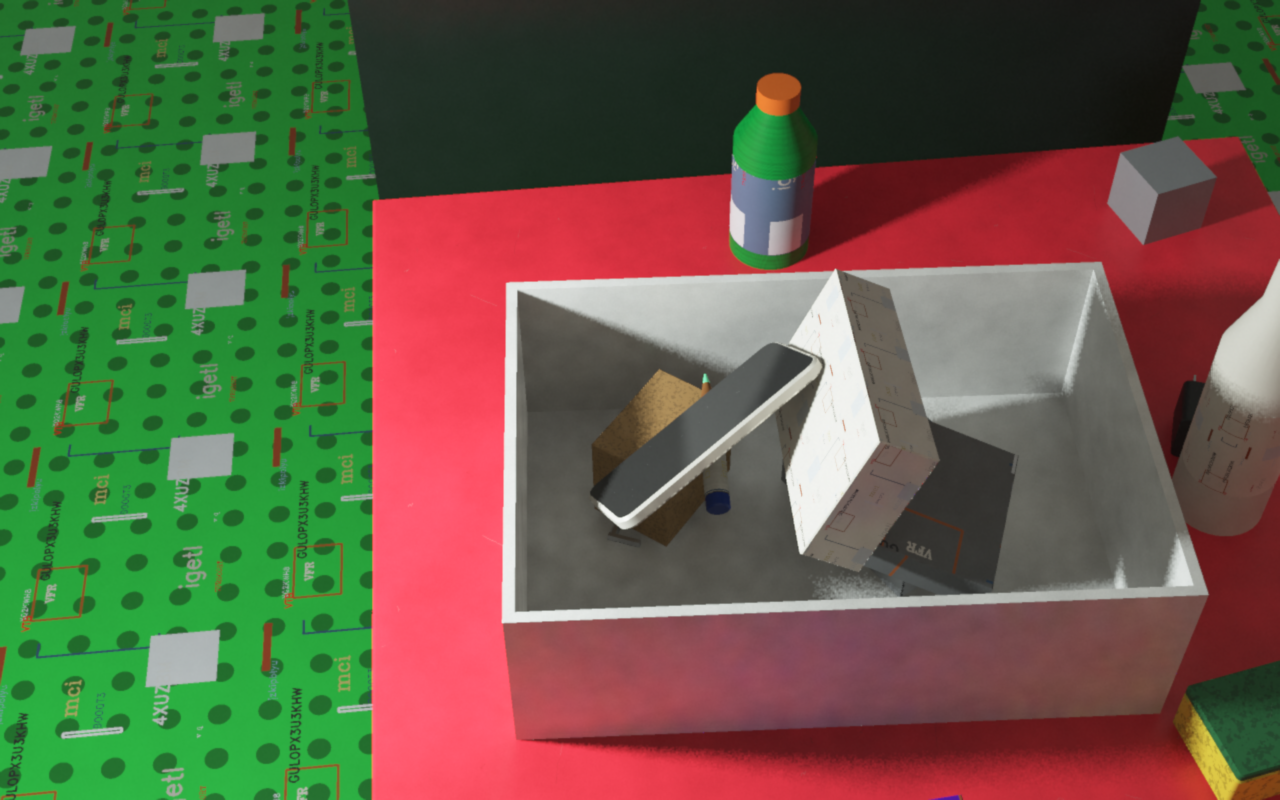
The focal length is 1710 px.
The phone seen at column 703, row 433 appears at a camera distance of 1.00 metres.
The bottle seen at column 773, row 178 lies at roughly 1.20 metres from the camera.
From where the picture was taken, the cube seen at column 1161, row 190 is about 1.25 metres away.
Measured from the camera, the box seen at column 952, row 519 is 0.98 metres away.
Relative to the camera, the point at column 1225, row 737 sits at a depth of 0.96 metres.
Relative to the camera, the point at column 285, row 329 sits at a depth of 2.15 metres.
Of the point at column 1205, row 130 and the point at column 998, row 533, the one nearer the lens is the point at column 998, row 533.
